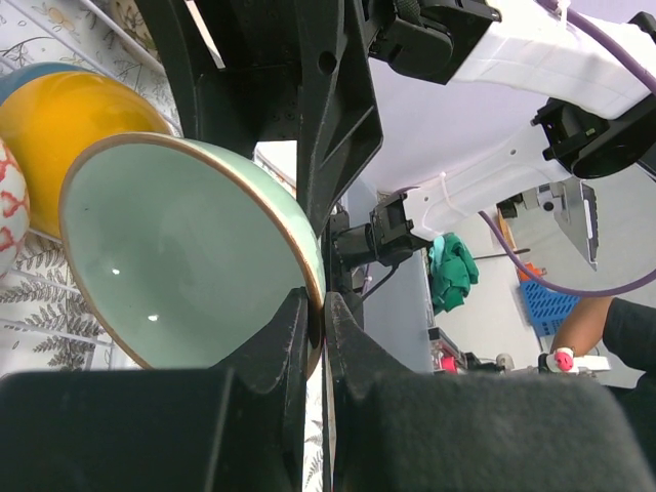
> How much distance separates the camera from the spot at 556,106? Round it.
The z-distance from the camera to the spot at 556,106 is 0.42 metres.
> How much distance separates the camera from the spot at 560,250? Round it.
The z-distance from the camera to the spot at 560,250 is 2.43 metres.
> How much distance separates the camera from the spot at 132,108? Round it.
The z-distance from the camera to the spot at 132,108 is 0.24 metres.
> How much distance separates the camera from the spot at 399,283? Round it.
The z-distance from the camera to the spot at 399,283 is 0.90 metres.
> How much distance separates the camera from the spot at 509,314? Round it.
The z-distance from the camera to the spot at 509,314 is 2.40 metres.
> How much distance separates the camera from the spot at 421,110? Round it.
The z-distance from the camera to the spot at 421,110 is 0.77 metres.
